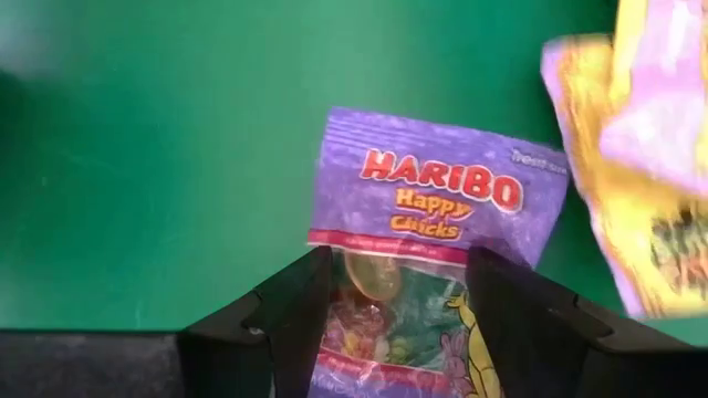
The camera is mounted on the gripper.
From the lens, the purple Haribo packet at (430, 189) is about 10.6 cm away.
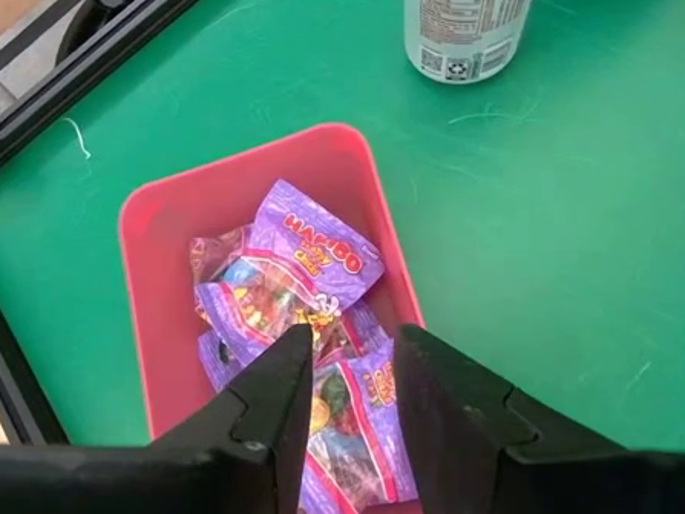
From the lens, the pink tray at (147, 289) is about 24.0 cm away.
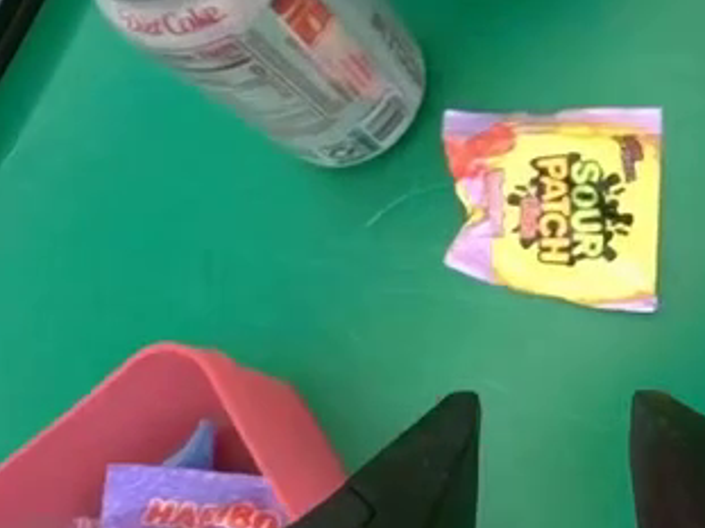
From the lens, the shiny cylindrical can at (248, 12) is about 19.0 cm away.
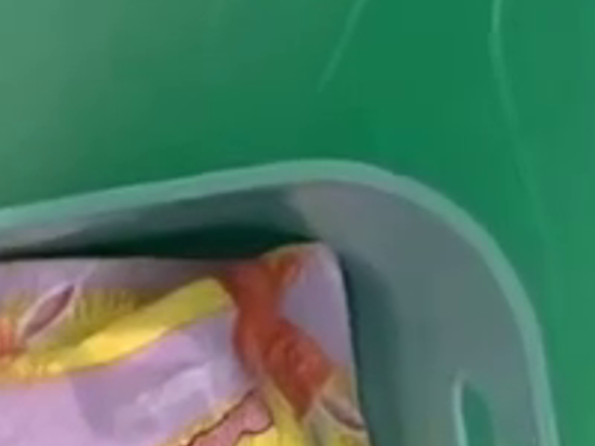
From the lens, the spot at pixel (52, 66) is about 17.1 cm away.
